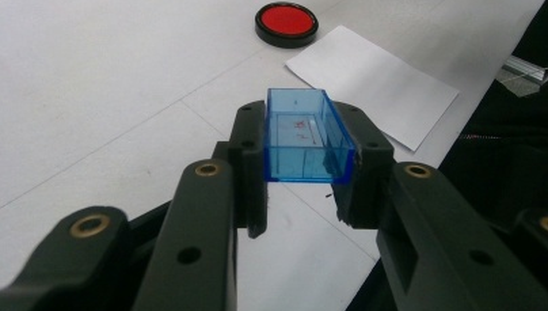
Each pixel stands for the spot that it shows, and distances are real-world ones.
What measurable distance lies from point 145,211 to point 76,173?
60 millimetres

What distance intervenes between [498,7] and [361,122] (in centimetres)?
45.5

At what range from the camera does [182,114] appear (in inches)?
9.62

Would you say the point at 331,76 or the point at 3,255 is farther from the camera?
the point at 331,76

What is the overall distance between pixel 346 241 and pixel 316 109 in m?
0.113

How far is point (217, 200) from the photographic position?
67mm

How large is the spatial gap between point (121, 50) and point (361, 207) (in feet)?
0.933

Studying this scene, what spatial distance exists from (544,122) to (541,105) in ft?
0.075

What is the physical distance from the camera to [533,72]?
3.950 ft

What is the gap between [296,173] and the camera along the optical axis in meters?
0.089

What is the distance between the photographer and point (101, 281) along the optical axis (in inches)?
2.01

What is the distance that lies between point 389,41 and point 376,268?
0.841 ft

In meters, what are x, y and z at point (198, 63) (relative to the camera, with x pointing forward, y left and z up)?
(0.283, 0.072, 0.089)

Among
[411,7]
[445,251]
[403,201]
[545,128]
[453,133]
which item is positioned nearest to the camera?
[445,251]

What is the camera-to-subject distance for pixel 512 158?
266mm

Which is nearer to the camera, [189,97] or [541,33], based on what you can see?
[189,97]

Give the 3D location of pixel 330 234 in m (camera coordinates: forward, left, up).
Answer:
(0.198, -0.038, -0.053)

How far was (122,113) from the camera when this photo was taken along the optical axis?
24.0 cm

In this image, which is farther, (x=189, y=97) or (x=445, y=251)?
(x=189, y=97)

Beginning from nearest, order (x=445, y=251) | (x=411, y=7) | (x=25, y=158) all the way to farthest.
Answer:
(x=445, y=251)
(x=25, y=158)
(x=411, y=7)

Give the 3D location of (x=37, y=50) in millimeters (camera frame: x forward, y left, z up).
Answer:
(272, 219, 97)

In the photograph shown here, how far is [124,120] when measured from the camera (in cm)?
23.6

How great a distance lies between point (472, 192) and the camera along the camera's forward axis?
24.2 cm
